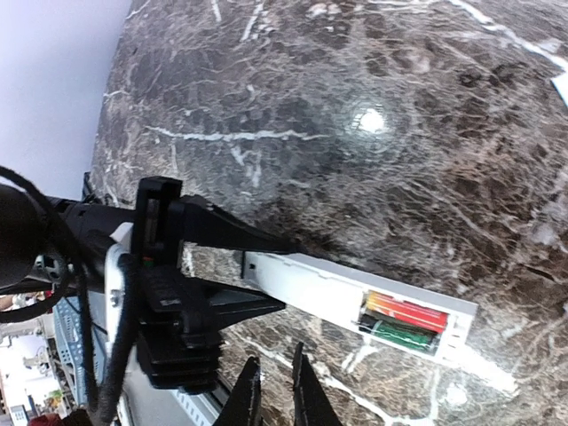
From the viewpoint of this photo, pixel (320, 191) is 7.6in away.
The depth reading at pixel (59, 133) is 20.2in.
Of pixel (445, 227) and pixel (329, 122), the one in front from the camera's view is pixel (445, 227).
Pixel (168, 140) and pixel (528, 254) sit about 13.3in from each other.
